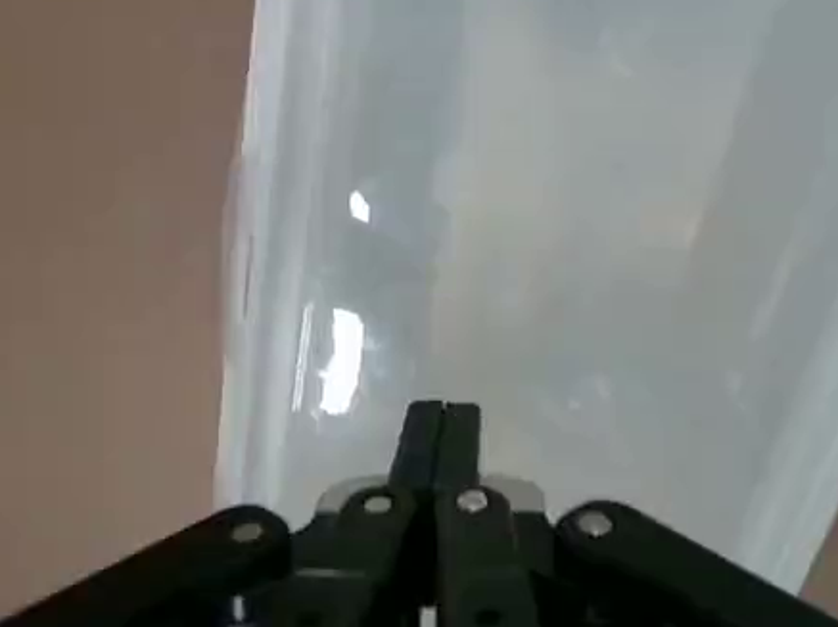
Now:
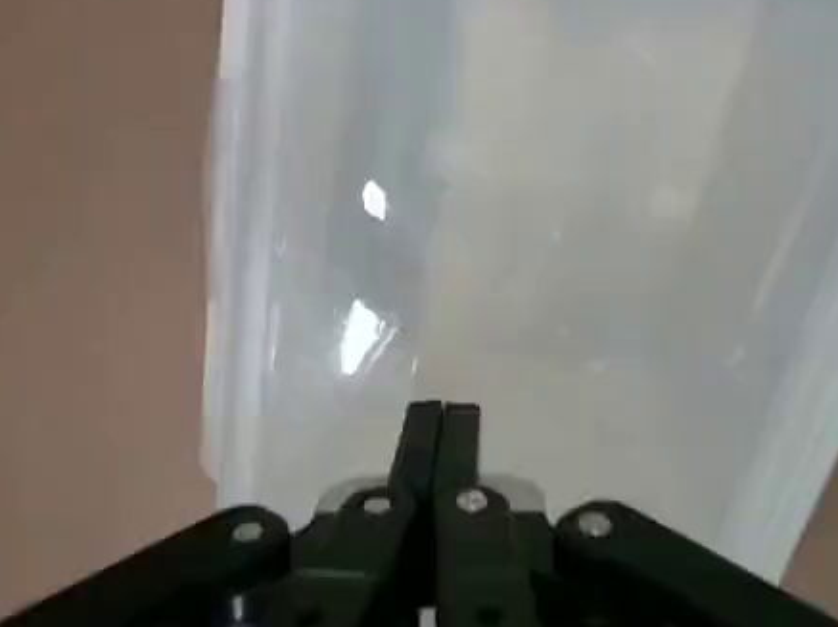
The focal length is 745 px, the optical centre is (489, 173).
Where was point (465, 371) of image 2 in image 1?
hidden
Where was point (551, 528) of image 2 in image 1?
on the gripper
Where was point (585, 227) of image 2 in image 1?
[582, 272]
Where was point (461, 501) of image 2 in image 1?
on the gripper
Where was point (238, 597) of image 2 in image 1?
on the gripper
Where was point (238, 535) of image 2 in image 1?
on the gripper
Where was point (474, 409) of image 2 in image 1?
on the gripper
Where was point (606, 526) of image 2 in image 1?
on the gripper
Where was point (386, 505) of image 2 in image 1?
on the gripper
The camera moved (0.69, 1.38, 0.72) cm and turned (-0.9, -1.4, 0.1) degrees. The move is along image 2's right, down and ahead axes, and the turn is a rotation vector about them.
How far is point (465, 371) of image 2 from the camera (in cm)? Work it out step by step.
Match in image 1: hidden, so can't triangulate
Depth ~ 31.6 cm
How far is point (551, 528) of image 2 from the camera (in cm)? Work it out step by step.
Match in image 1: it moves with the camera, so can't triangulate
Depth ~ 10.9 cm
